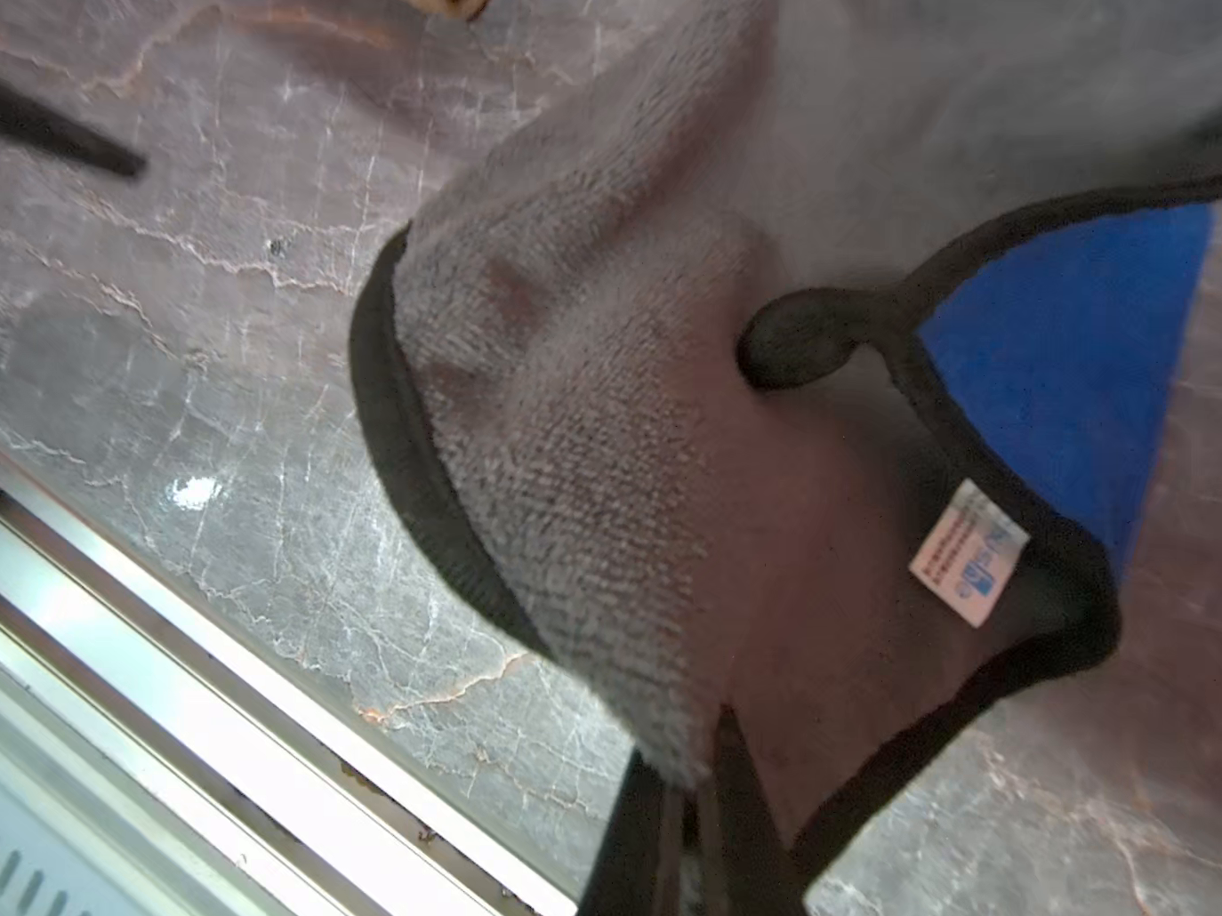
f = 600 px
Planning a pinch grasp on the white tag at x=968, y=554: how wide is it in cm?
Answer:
2.6 cm
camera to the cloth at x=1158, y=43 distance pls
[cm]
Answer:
17.8 cm
